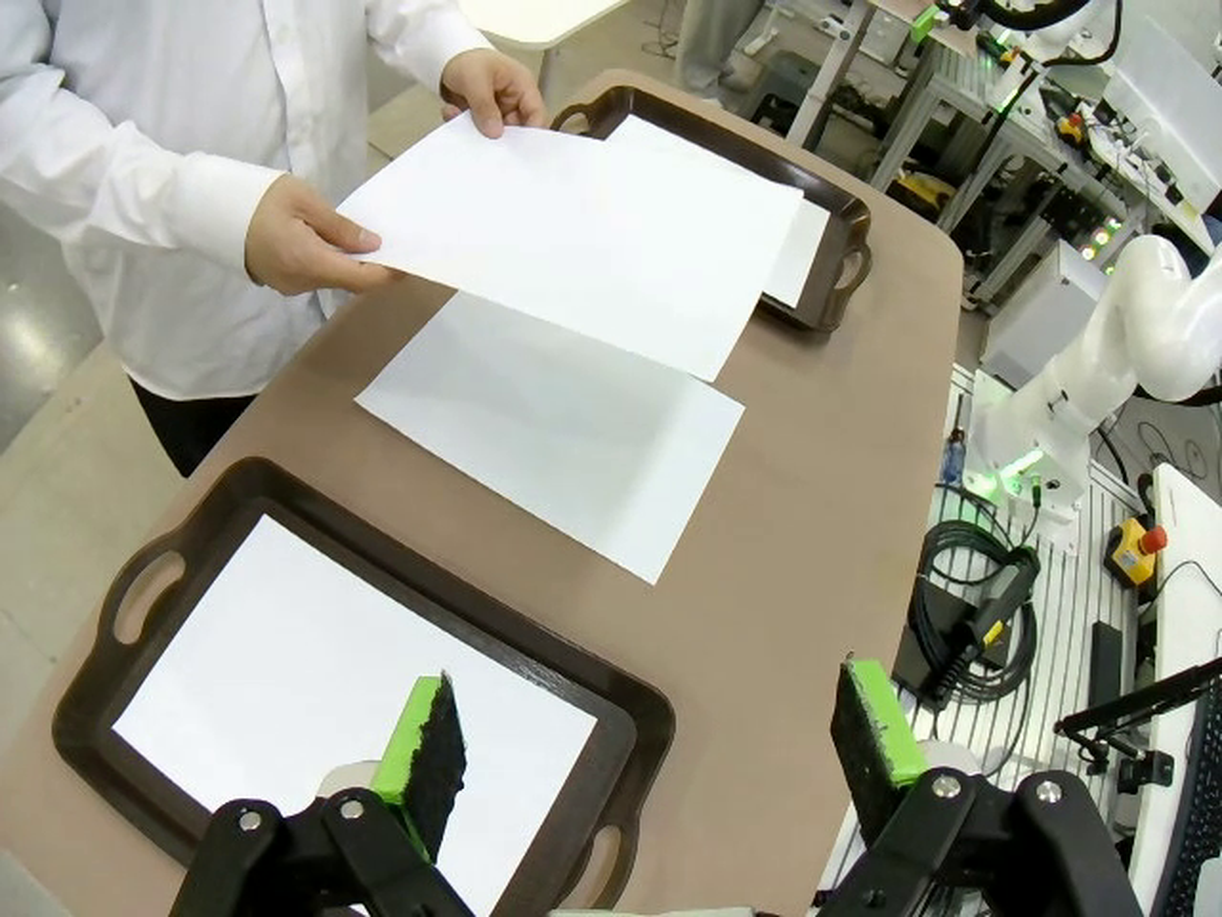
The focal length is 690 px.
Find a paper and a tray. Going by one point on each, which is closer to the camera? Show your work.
Paper: at (604, 440), depth ≈ 60.2 cm
Tray: at (613, 774), depth ≈ 46.6 cm
Depths: 46.6 < 60.2
Closer: tray
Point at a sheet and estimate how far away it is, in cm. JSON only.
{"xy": [642, 249], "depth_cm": 44.5}
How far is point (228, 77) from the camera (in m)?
0.419
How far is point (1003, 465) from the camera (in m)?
0.854
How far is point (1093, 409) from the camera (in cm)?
73.6
